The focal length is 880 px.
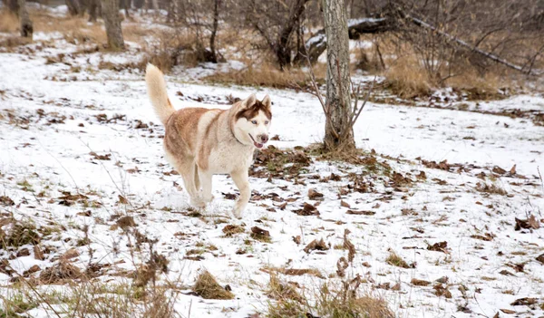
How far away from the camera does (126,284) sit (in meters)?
5.45

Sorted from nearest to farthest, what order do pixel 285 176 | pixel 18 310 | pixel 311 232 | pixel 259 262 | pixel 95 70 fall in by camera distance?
pixel 18 310 → pixel 259 262 → pixel 311 232 → pixel 285 176 → pixel 95 70

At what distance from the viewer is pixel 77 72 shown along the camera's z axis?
1175 inches

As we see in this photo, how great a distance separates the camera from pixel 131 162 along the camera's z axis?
48.7 feet

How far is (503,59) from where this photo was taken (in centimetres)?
3241

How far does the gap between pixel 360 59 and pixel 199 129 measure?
1056 inches

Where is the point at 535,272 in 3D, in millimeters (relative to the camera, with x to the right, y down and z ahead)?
(2264, 974, 7598)

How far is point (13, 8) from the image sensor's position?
55.4m

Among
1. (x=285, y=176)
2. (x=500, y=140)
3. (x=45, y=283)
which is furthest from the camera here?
(x=500, y=140)

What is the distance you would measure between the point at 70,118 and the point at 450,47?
1554 centimetres

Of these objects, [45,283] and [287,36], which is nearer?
[45,283]

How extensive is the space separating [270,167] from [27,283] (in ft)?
33.2

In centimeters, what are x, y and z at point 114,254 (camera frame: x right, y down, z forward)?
(-110, 67, 621)

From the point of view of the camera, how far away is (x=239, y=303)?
564 centimetres

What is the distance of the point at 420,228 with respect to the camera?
9.82 metres

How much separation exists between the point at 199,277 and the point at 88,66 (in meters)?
26.9

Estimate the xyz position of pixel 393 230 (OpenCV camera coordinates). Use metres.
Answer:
(1.34, 0.79, 9.76)

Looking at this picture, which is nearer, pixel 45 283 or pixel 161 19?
pixel 45 283

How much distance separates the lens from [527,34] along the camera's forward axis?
1410 inches

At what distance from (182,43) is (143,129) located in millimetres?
14402

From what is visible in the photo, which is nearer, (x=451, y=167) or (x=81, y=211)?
(x=81, y=211)

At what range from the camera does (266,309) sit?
5457mm

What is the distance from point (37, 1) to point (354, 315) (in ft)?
261
